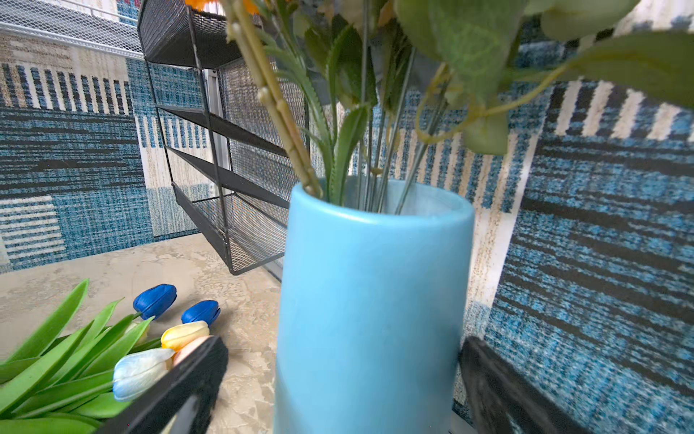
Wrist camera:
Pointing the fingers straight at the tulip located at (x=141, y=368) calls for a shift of 17.4 cm to the left and 12.0 cm down.
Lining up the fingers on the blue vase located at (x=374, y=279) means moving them 1.1 cm to the right and 3.7 cm up.
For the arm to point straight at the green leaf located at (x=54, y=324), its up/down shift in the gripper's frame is 12.7 cm down.
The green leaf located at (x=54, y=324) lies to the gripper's left.
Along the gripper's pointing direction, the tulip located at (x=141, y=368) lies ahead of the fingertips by 7.3 cm.
